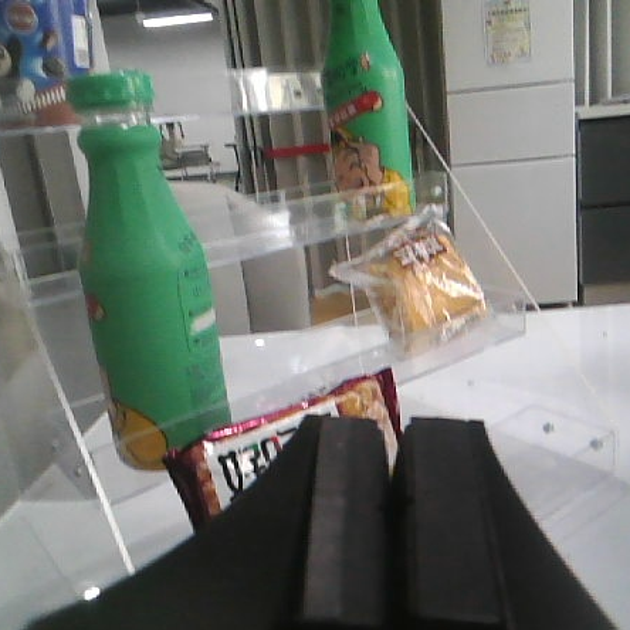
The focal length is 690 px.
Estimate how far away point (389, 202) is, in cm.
54.2
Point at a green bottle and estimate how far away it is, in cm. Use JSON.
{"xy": [145, 280], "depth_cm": 36.3}
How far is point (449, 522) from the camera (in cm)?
8.4
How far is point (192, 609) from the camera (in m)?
0.067
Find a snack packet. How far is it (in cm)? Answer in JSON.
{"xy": [419, 284], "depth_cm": 51.1}
